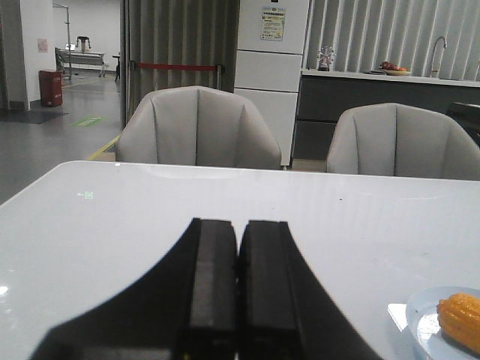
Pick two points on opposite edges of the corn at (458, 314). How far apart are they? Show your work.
True size ≈ 4.9 cm
Opposite edges: (458, 293), (458, 341)
Size in the image = 341 - 293 = 48 px
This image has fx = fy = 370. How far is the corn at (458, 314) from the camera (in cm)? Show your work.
Distance = focal length × true size / size in the image = 370 × 4.9 / 48 = 37.8 cm
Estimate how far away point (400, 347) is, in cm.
37.5
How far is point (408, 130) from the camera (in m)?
1.13
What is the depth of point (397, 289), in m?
0.47
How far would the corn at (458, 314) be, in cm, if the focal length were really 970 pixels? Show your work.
Distance = focal length × true size / size in the image = 970 × 4.9 / 48 = 99.0 cm
